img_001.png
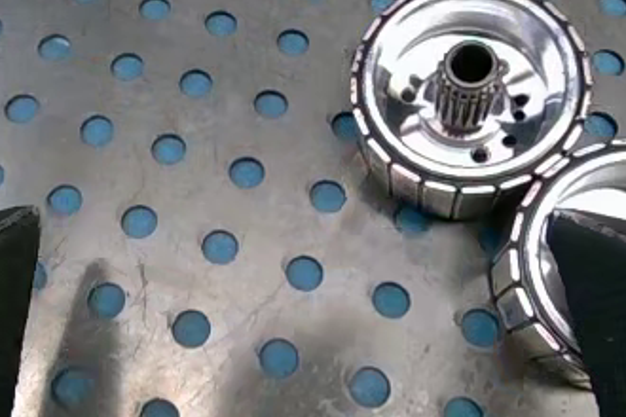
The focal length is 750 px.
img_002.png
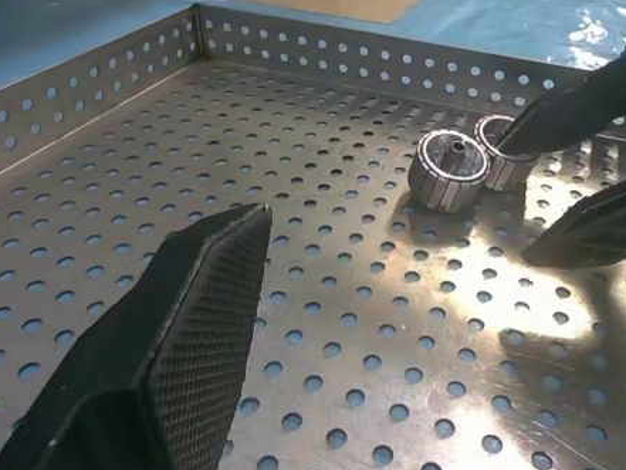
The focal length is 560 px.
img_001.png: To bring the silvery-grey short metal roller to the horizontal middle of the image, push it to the left.
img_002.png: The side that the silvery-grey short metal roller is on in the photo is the right.
